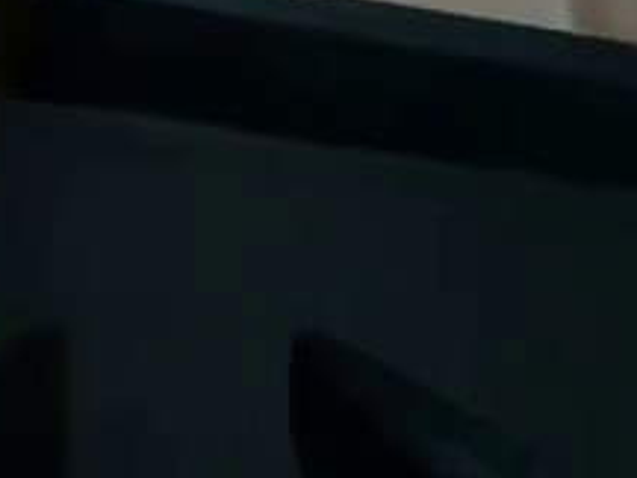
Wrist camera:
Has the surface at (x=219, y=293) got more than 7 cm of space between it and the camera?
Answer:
yes
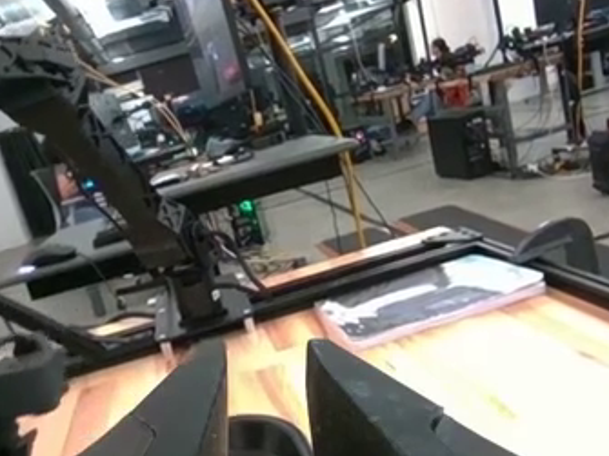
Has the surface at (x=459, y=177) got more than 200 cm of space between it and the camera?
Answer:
yes
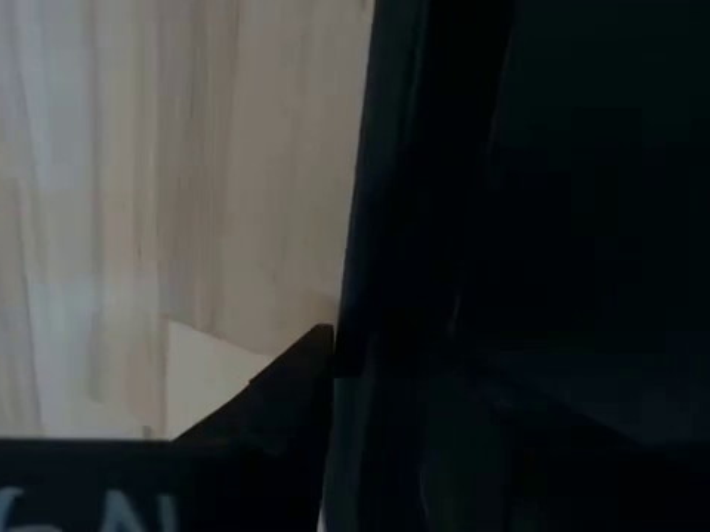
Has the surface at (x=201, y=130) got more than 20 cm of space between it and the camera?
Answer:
no
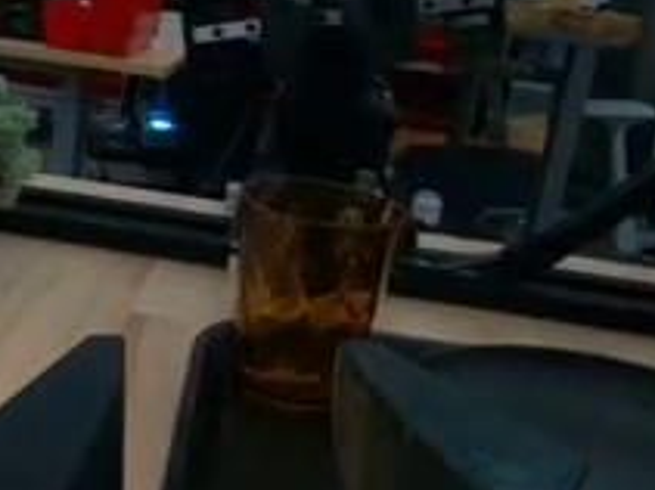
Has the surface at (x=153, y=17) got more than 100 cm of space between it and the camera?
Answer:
yes
